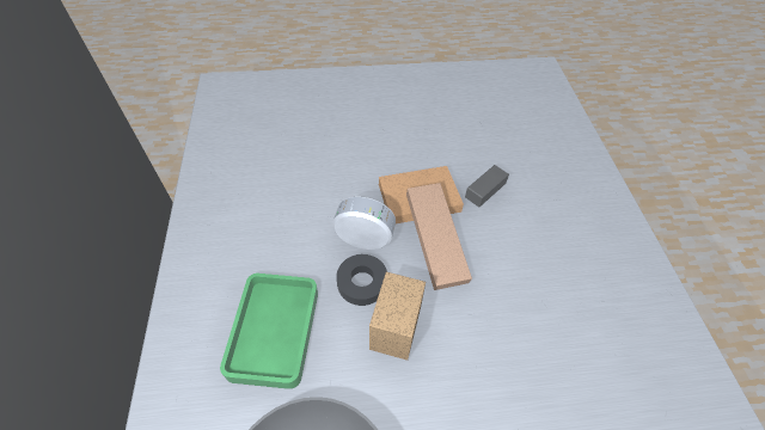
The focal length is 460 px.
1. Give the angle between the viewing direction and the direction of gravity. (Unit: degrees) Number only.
37
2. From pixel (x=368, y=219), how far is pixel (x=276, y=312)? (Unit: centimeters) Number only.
17.2
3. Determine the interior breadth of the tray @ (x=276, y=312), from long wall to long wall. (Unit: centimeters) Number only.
8.3
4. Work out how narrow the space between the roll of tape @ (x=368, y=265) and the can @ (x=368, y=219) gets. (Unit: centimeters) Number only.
1.7
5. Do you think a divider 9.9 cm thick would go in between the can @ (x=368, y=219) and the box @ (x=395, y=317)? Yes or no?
No
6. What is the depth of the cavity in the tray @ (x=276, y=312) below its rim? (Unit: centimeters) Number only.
1.9
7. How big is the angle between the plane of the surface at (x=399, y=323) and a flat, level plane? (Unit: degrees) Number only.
0
